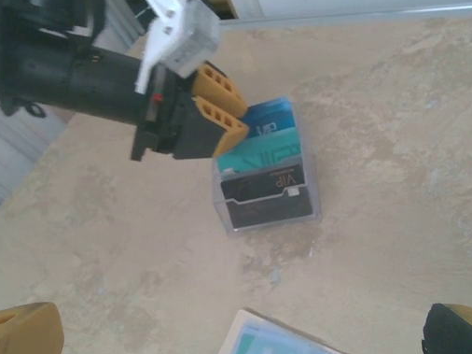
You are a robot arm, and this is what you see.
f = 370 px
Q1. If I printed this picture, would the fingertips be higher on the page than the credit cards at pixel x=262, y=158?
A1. no

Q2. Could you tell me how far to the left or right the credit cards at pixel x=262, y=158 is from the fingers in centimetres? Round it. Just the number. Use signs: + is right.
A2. 2

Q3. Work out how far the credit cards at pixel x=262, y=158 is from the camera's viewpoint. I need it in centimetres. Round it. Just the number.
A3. 40

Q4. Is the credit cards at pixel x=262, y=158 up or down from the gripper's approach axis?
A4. down

